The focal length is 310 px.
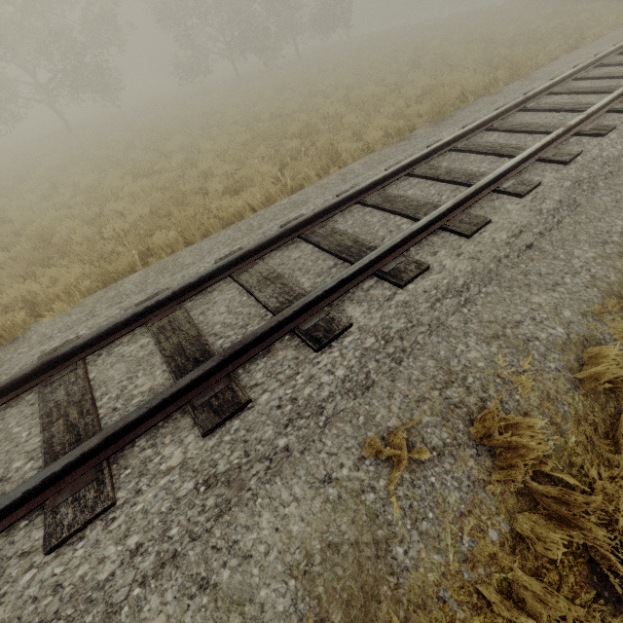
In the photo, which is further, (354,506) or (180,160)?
(180,160)

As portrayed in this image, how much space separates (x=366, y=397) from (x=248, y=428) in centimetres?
104

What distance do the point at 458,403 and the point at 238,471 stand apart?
1.84 meters

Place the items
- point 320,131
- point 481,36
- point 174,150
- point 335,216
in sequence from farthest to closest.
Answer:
point 481,36 → point 174,150 → point 320,131 → point 335,216

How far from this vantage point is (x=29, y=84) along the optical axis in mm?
23078

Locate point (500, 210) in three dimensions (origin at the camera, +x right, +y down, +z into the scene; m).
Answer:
(2.53, -1.35, 4.17)

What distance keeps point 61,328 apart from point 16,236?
24.8 ft

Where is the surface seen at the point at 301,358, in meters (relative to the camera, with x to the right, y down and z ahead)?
(-0.10, 0.46, 3.01)

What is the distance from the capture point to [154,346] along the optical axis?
3600 mm

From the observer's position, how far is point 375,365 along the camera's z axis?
290 centimetres

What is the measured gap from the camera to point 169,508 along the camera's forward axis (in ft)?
7.50

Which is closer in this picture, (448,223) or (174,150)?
(448,223)

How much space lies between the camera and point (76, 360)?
11.7ft

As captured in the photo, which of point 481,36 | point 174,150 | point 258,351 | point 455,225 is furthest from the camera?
point 481,36

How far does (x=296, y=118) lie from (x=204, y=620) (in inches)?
557

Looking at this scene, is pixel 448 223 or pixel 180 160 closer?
pixel 448 223

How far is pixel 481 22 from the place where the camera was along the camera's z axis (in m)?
23.0

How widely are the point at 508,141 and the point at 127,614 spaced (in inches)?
314

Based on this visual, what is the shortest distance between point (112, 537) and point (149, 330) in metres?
2.13

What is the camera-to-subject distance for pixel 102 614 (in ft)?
6.54

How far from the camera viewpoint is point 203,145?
1104 centimetres

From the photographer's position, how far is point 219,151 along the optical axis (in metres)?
11.2
